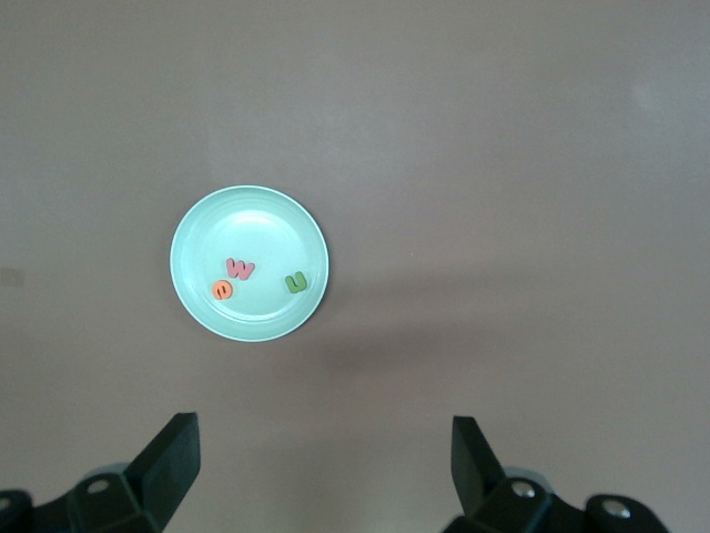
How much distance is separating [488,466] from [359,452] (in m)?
0.528

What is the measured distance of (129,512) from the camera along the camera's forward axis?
97mm

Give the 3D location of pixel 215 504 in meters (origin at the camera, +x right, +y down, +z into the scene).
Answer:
(-0.204, 0.339, 0.610)

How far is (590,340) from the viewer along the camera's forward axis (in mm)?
581

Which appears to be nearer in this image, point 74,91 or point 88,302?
point 74,91

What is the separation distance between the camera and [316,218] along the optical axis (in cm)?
55.3

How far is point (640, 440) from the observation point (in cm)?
60.1

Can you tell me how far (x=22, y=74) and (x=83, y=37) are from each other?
8.9 centimetres

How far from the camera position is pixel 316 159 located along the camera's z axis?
1.778 ft

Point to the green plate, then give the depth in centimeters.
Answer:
[265, 222], 54.9 centimeters

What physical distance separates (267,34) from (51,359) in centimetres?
51.2

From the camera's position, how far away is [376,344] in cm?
57.8

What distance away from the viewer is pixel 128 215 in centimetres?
55.0

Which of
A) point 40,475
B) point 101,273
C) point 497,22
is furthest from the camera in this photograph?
point 40,475

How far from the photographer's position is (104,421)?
0.590 meters

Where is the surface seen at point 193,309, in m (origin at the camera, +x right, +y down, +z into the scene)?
(-0.209, 0.052, 0.546)

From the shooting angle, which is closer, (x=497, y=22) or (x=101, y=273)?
(x=497, y=22)

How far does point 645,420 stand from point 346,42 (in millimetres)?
647
